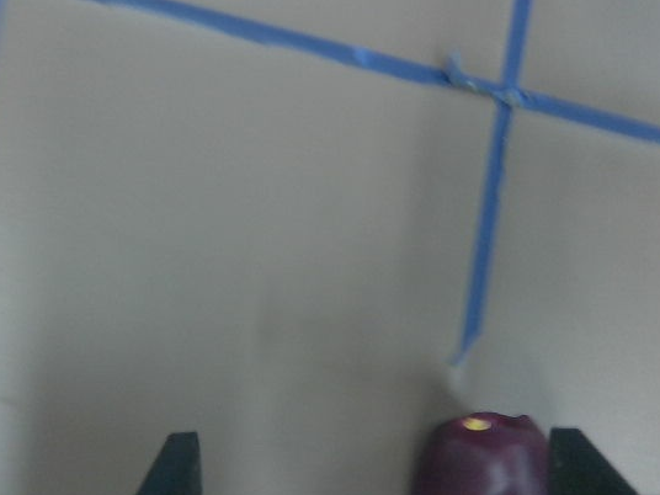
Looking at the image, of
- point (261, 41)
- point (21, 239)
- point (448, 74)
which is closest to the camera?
point (21, 239)

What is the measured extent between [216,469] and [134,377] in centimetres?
6.5

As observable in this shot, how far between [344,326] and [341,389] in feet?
0.114

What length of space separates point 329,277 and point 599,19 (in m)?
0.227

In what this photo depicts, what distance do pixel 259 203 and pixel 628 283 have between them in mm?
232

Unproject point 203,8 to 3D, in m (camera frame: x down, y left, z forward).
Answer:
(-0.124, 0.065, 0.294)

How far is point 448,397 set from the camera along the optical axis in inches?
13.01

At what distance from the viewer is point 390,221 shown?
0.319m

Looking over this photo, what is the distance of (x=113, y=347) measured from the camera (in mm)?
290

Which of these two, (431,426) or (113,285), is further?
(431,426)

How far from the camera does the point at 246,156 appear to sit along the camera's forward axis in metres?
0.300

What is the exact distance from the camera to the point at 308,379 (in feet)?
1.024

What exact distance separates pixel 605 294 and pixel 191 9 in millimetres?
290

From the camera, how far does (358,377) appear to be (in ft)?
1.044

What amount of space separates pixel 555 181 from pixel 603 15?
0.106m

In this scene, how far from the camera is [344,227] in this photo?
0.313 meters

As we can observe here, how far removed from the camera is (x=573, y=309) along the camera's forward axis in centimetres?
34.6

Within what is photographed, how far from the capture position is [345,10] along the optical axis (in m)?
0.310

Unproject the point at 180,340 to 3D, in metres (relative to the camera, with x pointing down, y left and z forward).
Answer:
(0.048, 0.078, 0.297)

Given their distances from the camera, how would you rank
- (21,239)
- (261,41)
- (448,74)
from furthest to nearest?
(448,74) > (261,41) > (21,239)

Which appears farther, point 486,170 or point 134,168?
point 486,170

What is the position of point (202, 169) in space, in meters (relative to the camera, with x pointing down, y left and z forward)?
(-0.041, 0.066, 0.296)

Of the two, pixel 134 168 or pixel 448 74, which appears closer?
pixel 134 168
